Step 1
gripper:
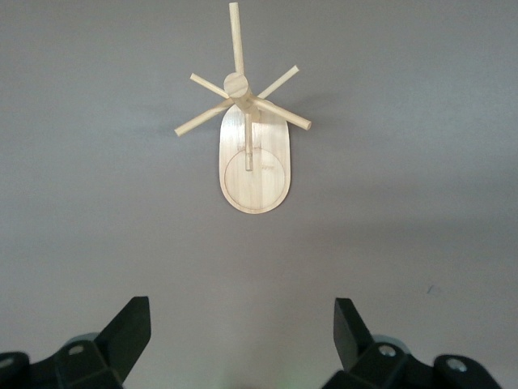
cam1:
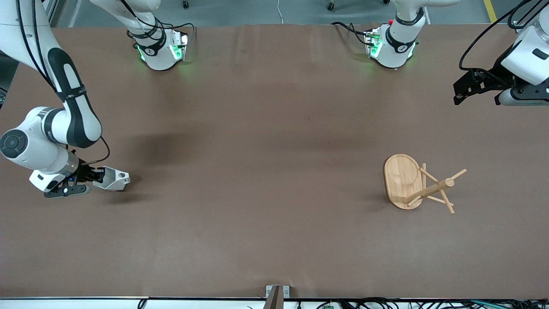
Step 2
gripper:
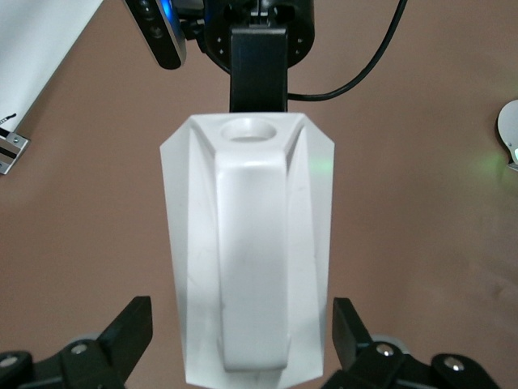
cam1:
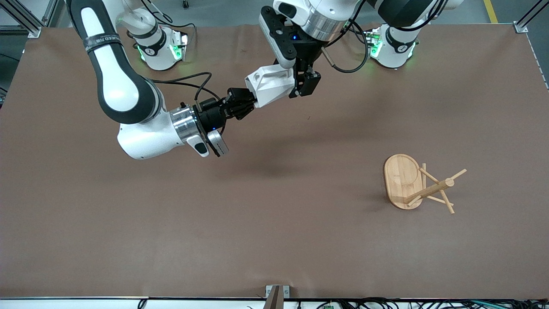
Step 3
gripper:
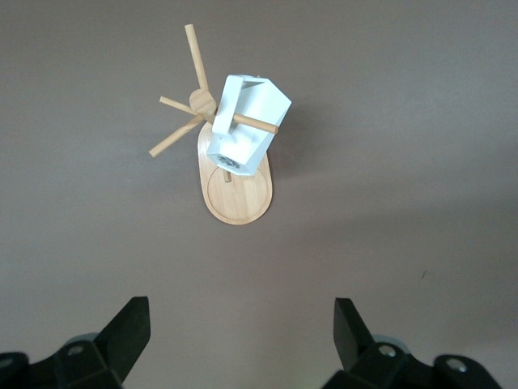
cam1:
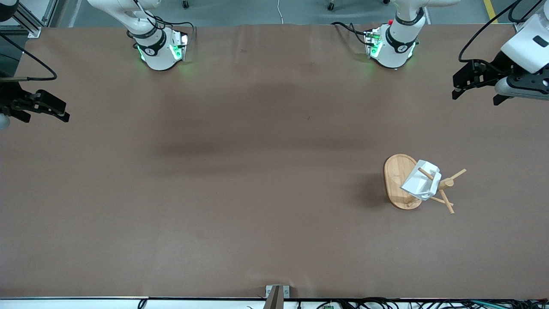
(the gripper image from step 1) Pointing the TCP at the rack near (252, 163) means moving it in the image up.
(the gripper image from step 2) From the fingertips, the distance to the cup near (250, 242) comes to 7.0 cm.
